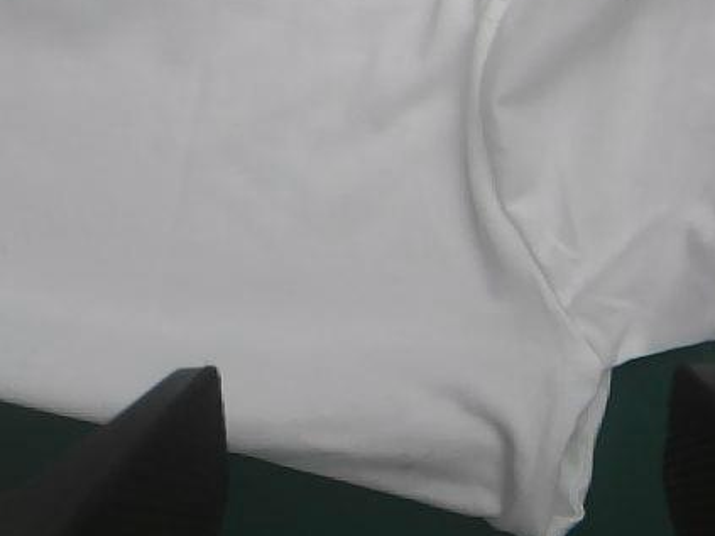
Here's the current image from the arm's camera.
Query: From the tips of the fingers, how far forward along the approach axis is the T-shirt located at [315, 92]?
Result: About 0.180 m
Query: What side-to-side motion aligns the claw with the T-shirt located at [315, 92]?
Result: 0.042 m to the left
